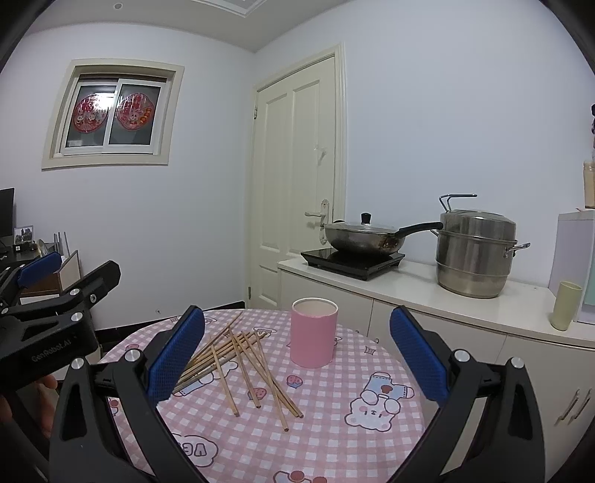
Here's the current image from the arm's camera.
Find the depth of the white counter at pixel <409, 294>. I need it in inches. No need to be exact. 22
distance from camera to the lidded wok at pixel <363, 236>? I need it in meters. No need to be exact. 0.72
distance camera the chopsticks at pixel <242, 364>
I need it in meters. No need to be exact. 0.35
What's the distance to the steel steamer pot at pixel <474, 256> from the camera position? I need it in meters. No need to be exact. 0.48
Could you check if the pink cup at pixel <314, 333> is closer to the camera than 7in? No.
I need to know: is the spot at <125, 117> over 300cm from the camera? No.
